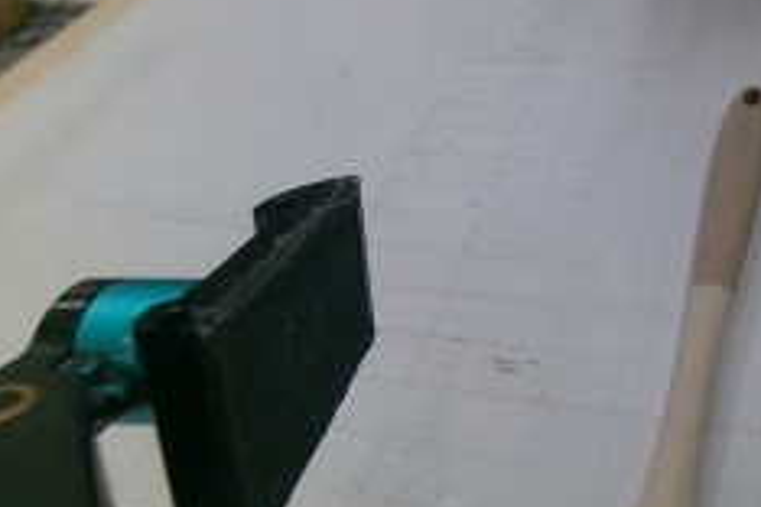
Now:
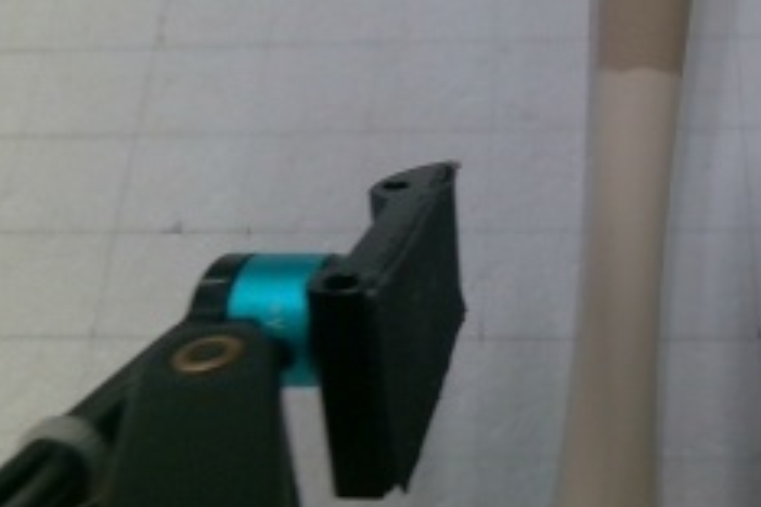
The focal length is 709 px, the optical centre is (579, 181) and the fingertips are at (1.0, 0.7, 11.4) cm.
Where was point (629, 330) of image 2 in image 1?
[692, 418]
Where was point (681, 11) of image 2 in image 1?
[738, 260]
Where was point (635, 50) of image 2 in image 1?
[711, 275]
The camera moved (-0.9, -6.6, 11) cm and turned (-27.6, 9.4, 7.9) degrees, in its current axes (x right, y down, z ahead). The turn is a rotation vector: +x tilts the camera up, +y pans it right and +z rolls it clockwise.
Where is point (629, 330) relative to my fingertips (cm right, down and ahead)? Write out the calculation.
In image 1: (692, 418)
Lens distortion: small
Corrected for the turn = (692, 418) rotated by (27.6, -9.4, -7.9) degrees = (578, 58)
Disparity in y = 58 - 330 = -272 px
Pixels from centre = 58 - 181 = -123 px
Depth = (focal length * move down - pixels from centre * move ahead) / disparity = (709 * (-6.6) - (-123) * 11) / (-272) = (-4679.4 - (-1353)) / (-272) = -3326.4 / (-272) = 12.2 cm
Right of the camera = (x - centre x) * depth / focal length = (629 - 579) * 12.2 / 709 = 0.9 cm
Down from the camera = (y - centre y) * depth / focal length = (330 - 181) * 12.2 / 709 = 2.6 cm
Offset = (right, down, depth) - fingertips = (0.9, 2.6, 12.2) - (1.0, 0.7, 11.4) = (-0.1, 1.9, 0.8) cm
Between the fingers? no
